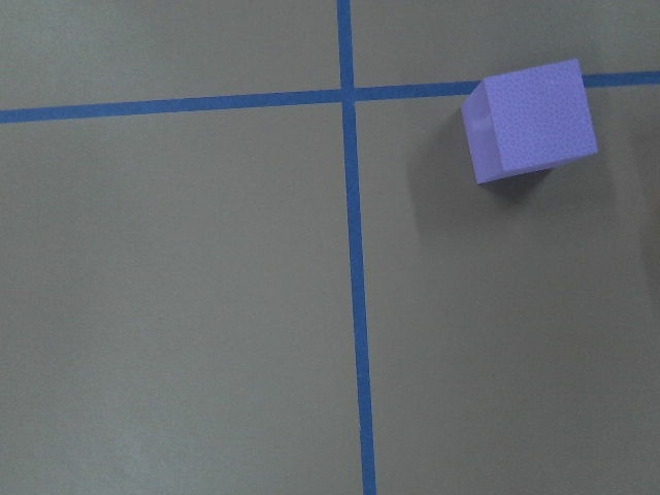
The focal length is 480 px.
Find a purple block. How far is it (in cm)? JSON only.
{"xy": [526, 118], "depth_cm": 30.1}
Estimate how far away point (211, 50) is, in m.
0.364
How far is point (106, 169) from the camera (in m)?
0.368
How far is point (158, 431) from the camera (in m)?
0.367
